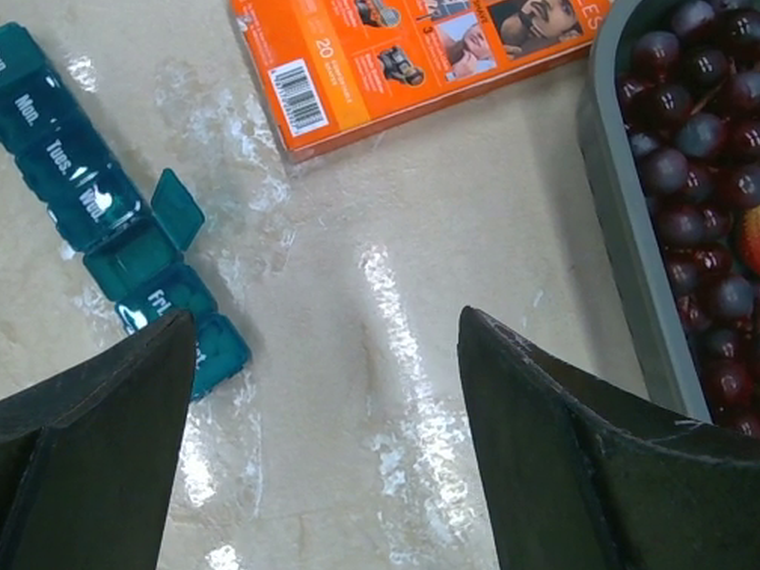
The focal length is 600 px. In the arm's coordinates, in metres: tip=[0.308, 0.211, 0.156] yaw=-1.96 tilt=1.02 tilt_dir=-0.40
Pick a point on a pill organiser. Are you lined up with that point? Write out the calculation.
Pill organiser: pixel (133, 240)
Where the gripper would land, going straight down: (322, 329)
Gap right in the image ≈ -0.090 m
Gap up in the image ≈ 0.041 m
Image right, in the arm's axes = (cos(yaw), sin(yaw)) = (cos(-1.96), sin(-1.96)) = (-0.379, -0.925)
Image up, in the arm's axes = (-sin(yaw), cos(yaw)) = (0.925, -0.379)
Move = gap right × image right + gap up × image up = -0.090 × (-0.379, -0.925) + 0.041 × (0.925, -0.379) = (0.072, 0.068) m
Target = tip + move = (0.308, 0.211) + (0.072, 0.068) = (0.380, 0.279) m
Length of the move = √(0.072² + 0.068²) = 0.099 m
Lined up (within 0.02 m)? 0.099 ≥ 0.02, so no
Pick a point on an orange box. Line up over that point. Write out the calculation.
Orange box: pixel (382, 21)
Where the gripper would land, going straight down: (322, 329)
Gap right in the image ≈ 0.028 m
Gap up in the image ≈ 0.146 m
Image right, in the arm's axes = (cos(yaw), sin(yaw)) = (cos(-1.96), sin(-1.96)) = (-0.379, -0.925)
Image up, in the arm's axes = (-sin(yaw), cos(yaw)) = (0.925, -0.379)
Move = gap right × image right + gap up × image up = 0.028 × (-0.379, -0.925) + 0.146 × (0.925, -0.379) = (0.124, -0.081) m
Target = tip + move = (0.308, 0.211) + (0.124, -0.081) = (0.432, 0.130) m
Length of the move = √(0.124² + (-0.081)²) = 0.148 m
Lined up before moving (within 0.02 m)? 0.148 ≥ 0.02, so no
